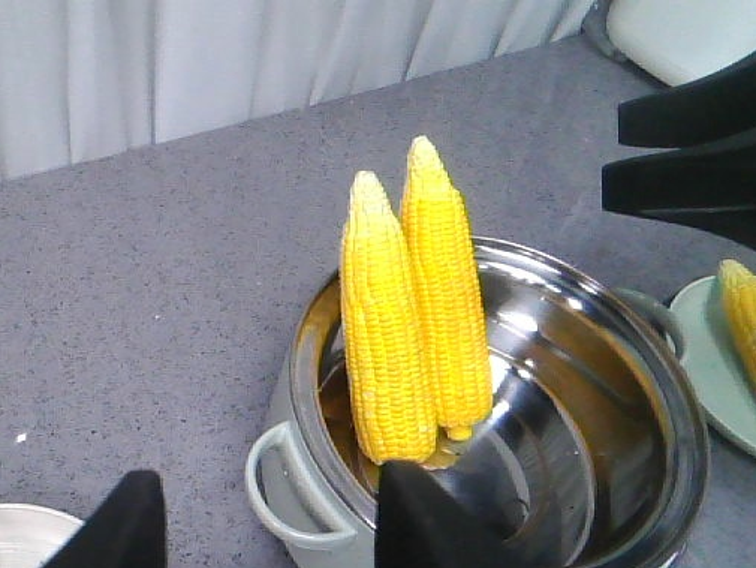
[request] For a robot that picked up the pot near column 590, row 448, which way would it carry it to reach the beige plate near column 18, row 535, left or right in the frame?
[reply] left
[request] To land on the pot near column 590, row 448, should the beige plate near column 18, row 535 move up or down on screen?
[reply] up
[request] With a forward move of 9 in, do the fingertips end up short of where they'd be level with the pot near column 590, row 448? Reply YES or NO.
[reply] YES.
